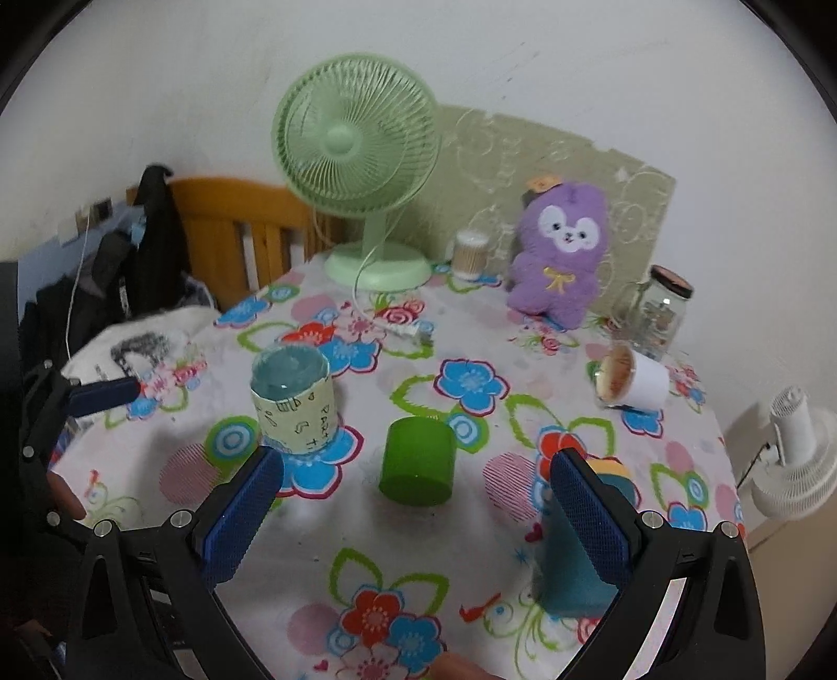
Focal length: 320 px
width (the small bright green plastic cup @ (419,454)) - 4.8 cm
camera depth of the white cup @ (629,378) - 28.8 cm
